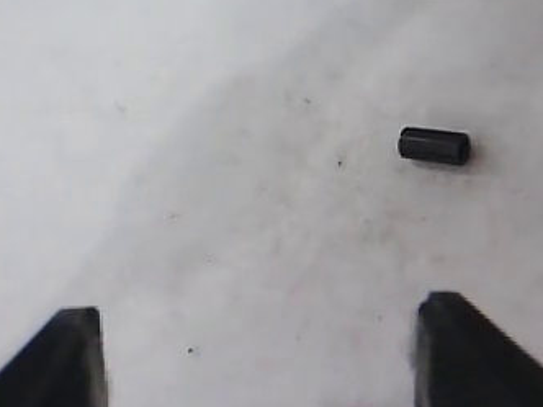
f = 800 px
Give me the depth of the loose sleeve at (437, 146).
(A) 88.0 cm
(B) 42.5 cm
-> (B) 42.5 cm
Please estimate how far the loose sleeve at (437, 146) lies from the point at (476, 326).
(A) 56.2 cm
(B) 33.6 cm
-> (B) 33.6 cm
How far off is the point at (61, 165) from whoever took this picture?
(A) 61.2 cm
(B) 112.1 cm
(C) 33.5 cm
(D) 18.3 cm
-> (A) 61.2 cm
How far does the camera sit from the point at (149, 365)?
(A) 70.3 cm
(B) 33.8 cm
(C) 48.7 cm
-> (C) 48.7 cm
